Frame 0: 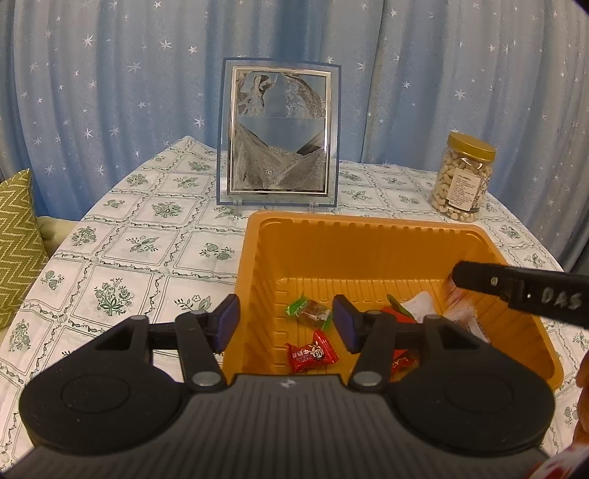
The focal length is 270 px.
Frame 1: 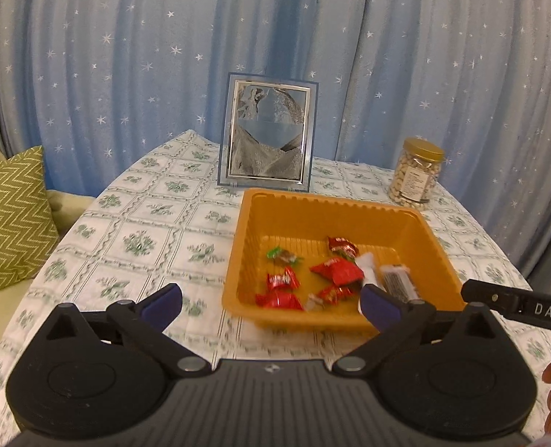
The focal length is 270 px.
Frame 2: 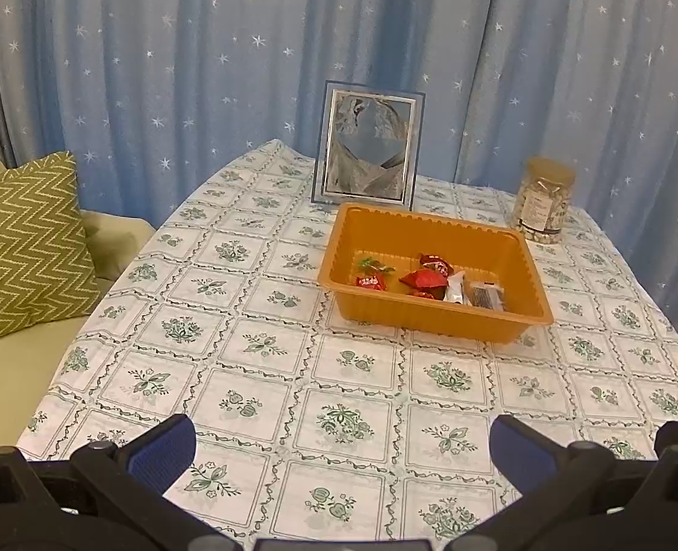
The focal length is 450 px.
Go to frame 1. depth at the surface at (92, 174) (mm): 835
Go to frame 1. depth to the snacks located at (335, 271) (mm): 311
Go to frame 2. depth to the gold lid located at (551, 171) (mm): 723
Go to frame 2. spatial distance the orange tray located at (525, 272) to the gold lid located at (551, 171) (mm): 277
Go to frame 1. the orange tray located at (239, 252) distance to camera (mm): 275
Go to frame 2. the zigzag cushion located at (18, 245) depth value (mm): 846
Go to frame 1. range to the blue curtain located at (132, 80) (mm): 645
